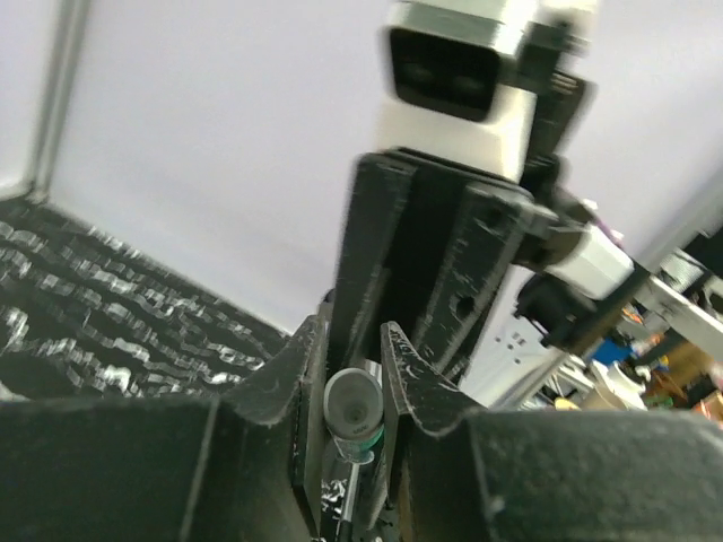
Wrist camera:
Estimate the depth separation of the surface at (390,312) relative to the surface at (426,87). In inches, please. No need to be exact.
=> 1 in
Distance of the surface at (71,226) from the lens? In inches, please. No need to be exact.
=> 30 in
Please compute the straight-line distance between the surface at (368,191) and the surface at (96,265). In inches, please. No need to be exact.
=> 28 in
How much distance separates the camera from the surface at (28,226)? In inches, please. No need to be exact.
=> 28 in
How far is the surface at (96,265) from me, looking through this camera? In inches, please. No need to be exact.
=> 28 in
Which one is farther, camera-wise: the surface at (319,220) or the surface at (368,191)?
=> the surface at (319,220)
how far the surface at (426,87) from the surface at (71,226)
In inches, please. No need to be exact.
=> 32 in
